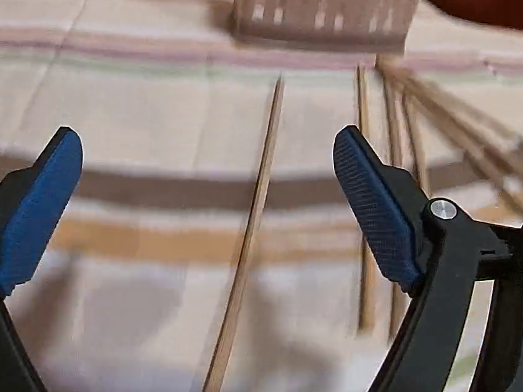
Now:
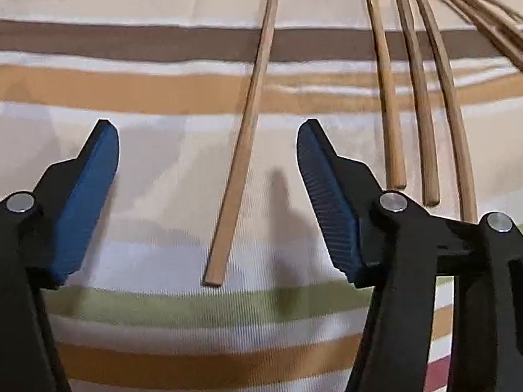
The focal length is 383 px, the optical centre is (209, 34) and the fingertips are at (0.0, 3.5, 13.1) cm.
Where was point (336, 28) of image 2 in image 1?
[326, 175]
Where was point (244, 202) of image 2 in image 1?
[237, 337]
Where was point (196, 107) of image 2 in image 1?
[194, 258]
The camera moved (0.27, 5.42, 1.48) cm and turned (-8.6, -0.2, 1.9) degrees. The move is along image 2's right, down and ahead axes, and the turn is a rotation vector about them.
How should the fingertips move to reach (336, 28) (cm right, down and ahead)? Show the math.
In image 1: (326, 175)
Lens distortion: too large to triangulate
Estimated depth ~ 21.9 cm
Right of the camera ~ 7.5 cm
Down from the camera ~ -0.4 cm
Offset = (right, down, depth) - fingertips = (7.5, -0.4, 21.9) - (0.0, 3.5, 13.1) = (7.5, -3.9, 8.8) cm
Would the fingertips close on that exact spot? no
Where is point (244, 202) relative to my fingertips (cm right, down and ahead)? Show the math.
In image 1: (237, 337)
Lens distortion: too large to triangulate
Estimated depth ~ 13.1 cm
Right of the camera ~ 1.3 cm
Down from the camera ~ 6.2 cm
Offset = (right, down, depth) - fingertips = (1.3, 6.2, 13.1) - (0.0, 3.5, 13.1) = (1.3, 2.7, 0.0) cm
Would the fingertips close on that exact spot? no
